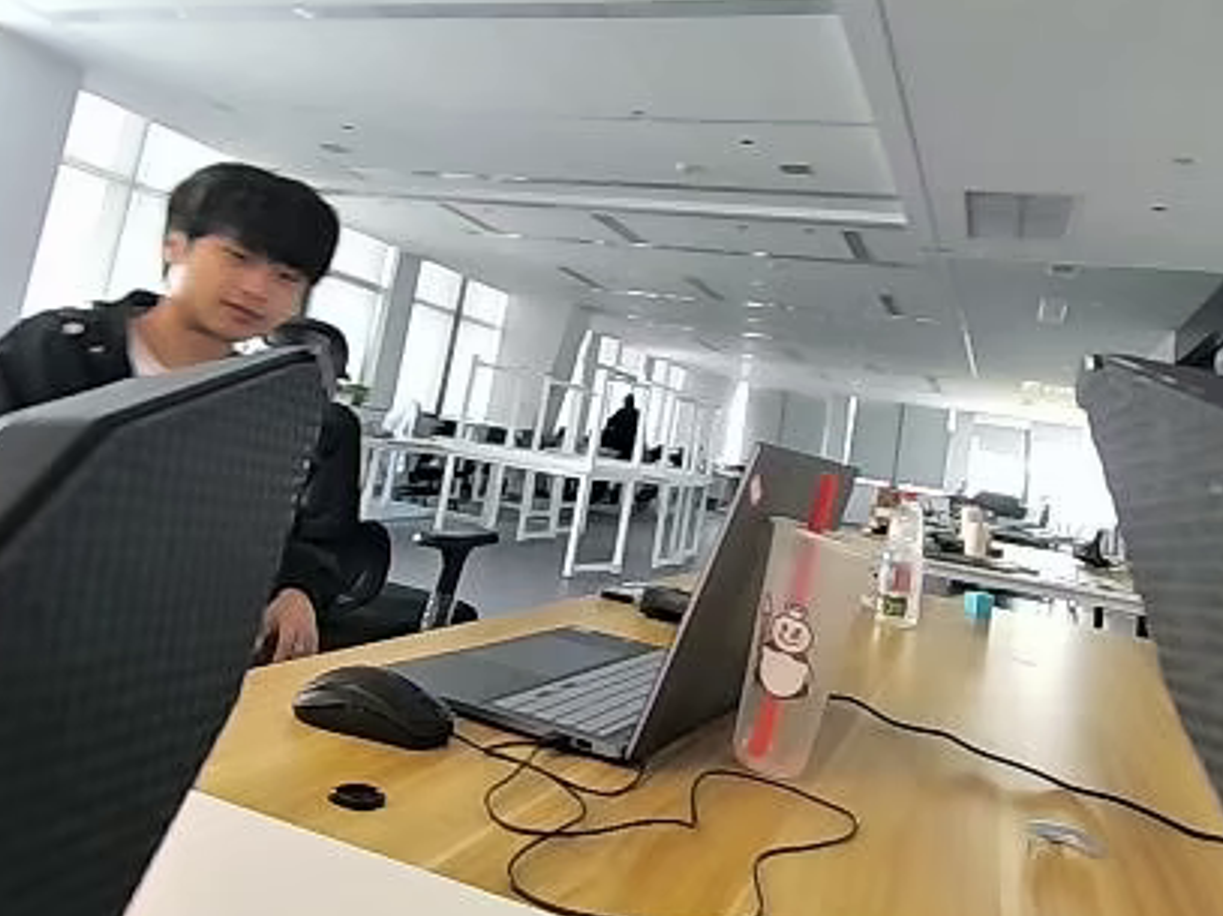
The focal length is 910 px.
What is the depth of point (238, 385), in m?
0.076
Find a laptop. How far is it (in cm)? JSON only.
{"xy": [599, 695], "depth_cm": 72.8}
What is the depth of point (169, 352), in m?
1.146
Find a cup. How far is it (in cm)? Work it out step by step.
Position in the image: (815, 575)
Edges: (753, 642), (839, 658)
Apparent span = √((839 - 753)² + (658 - 642)²) = 87 px
True span ≈ 6.1 cm
Depth = focal length · true span / apparent span = 910 · 6.1 / 87 = 63.8 cm
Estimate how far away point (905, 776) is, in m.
0.667
